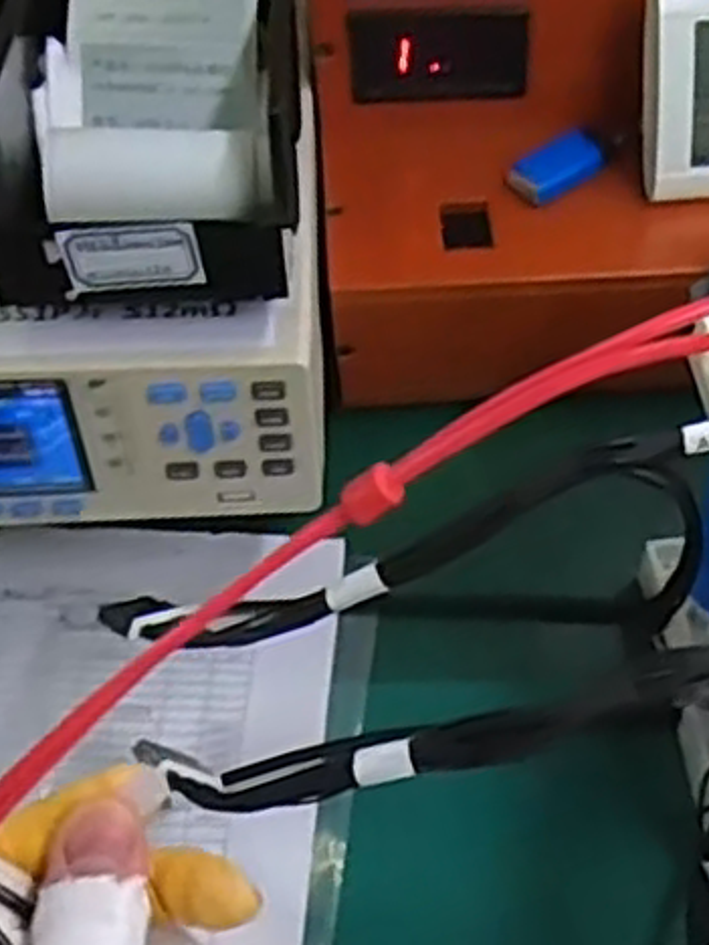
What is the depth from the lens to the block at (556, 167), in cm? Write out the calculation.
Opposite edges: (514, 192), (599, 142)
True size across the view ≈ 4.4 cm
Apparent size = √((599 − 514)² + (192 − 142)²) = 99 px
Focal length ≈ 1230 px
Distance from the camera = focal length × true size / apparent size = 1230 × 4.4 / 99 = 54.7 cm
